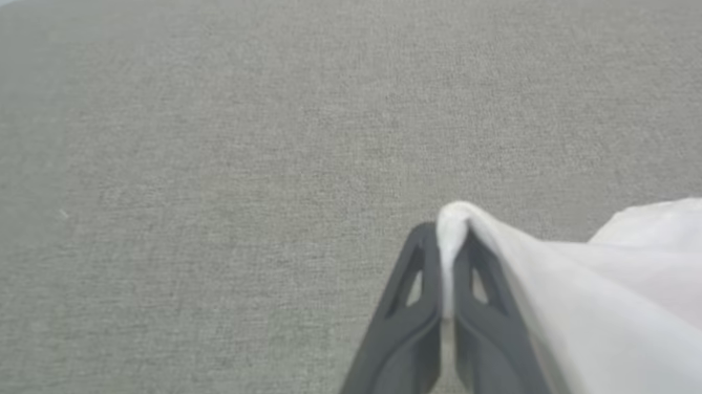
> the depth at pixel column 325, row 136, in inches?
Around 10.3 in.
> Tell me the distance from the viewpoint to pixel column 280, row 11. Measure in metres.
Around 0.370 m.
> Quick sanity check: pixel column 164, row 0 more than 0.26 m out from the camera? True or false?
True.
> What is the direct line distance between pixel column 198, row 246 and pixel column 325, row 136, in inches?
Around 3.1 in.
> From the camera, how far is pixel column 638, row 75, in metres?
Around 0.265 m.
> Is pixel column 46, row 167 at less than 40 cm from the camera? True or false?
True.
